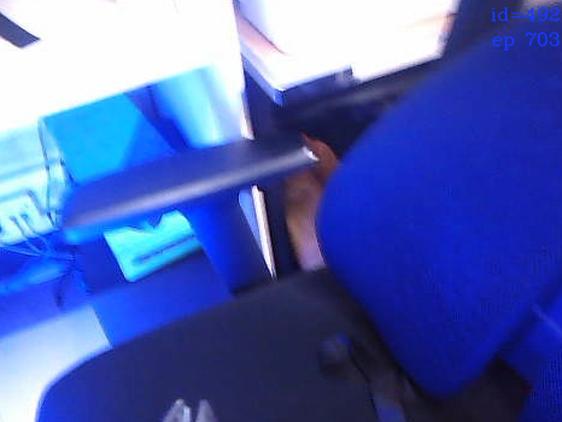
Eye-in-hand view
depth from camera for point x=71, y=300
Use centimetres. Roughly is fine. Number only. 130
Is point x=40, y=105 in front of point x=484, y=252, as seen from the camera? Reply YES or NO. NO
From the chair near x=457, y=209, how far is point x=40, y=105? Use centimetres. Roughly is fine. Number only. 39
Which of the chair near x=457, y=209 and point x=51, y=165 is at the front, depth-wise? chair near x=457, y=209
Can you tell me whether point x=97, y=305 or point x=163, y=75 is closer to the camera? point x=163, y=75
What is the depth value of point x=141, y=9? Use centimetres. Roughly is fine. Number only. 60
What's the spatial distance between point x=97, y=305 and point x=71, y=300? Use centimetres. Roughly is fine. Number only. 62
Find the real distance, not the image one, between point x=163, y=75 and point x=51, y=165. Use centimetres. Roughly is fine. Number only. 77
